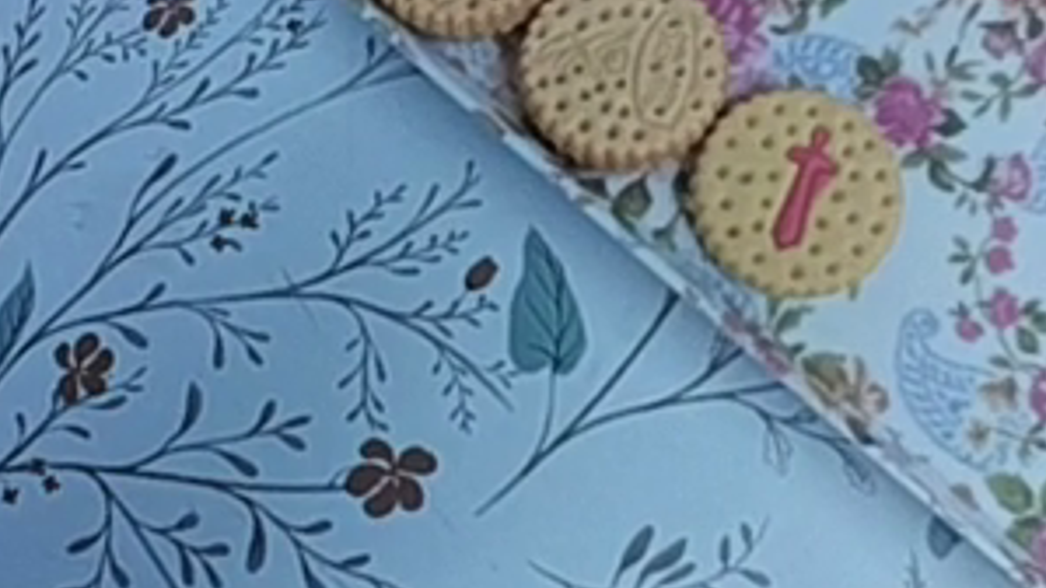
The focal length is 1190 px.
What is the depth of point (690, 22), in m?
0.270
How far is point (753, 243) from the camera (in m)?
0.259
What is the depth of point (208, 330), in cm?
26.0
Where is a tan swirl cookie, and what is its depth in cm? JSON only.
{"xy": [799, 190], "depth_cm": 26.2}
